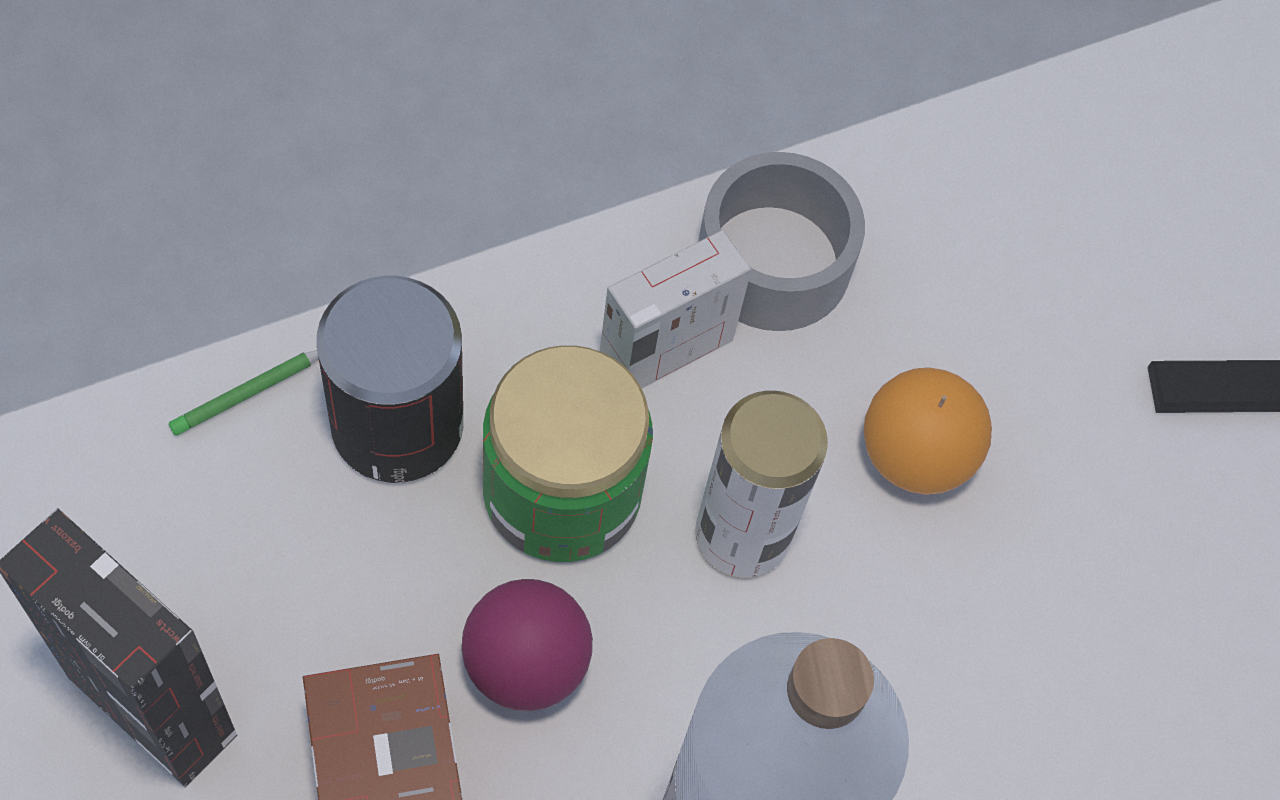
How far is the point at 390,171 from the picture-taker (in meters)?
1.996

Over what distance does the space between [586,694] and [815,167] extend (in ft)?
1.097

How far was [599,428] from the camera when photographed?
0.963 meters

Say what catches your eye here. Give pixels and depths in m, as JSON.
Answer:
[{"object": "jar", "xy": [565, 453], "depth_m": 0.956}, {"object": "can", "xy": [760, 482], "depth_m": 0.924}]

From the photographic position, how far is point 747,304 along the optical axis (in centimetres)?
109.0

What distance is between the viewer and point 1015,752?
101.1 centimetres

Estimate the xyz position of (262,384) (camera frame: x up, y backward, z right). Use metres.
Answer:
(0.009, -1.062, -0.211)

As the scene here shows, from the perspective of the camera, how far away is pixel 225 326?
190.2cm

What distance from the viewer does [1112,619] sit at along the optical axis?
41.25 inches

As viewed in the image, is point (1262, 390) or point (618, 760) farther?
point (1262, 390)

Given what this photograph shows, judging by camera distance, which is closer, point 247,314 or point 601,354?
point 601,354

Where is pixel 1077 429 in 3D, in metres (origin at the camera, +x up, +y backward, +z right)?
(-0.017, -1.097, 0.253)

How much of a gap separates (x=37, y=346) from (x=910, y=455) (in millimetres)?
1134

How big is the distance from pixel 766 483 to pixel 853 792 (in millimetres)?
220

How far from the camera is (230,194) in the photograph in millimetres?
1969

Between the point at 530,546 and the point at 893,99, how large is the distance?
118.9cm

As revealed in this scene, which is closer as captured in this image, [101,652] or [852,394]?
[101,652]

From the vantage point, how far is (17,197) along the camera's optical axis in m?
1.949
